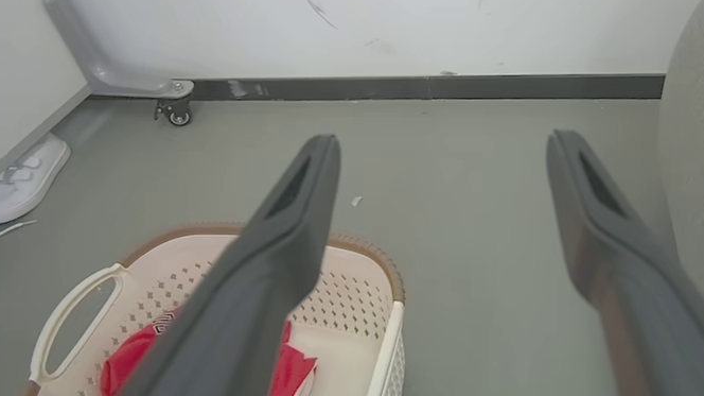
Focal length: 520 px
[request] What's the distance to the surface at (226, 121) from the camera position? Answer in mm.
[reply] 918
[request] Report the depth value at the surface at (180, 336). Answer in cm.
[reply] 7.2
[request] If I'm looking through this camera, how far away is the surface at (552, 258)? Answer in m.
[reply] 0.592
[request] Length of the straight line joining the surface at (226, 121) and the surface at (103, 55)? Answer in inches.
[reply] 10.2
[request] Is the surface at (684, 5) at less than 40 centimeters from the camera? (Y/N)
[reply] N
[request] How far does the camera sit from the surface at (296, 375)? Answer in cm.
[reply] 53.1
